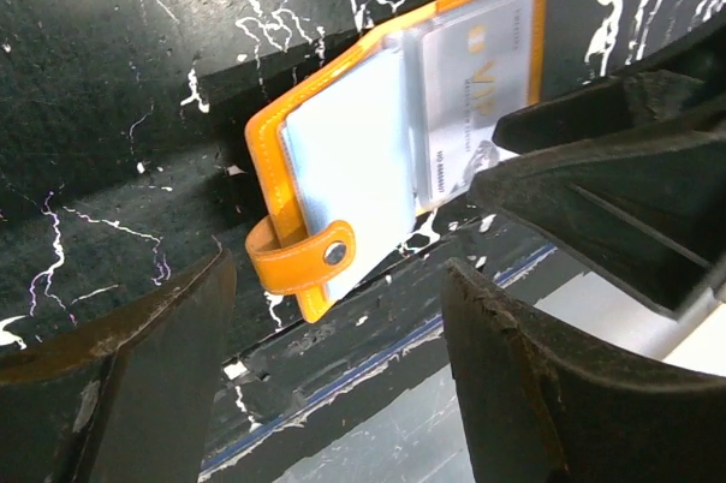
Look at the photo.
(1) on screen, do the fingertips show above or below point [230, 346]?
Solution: Above.
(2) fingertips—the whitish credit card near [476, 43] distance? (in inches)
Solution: About 4.7 inches.
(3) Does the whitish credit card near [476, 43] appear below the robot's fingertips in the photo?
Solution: No.
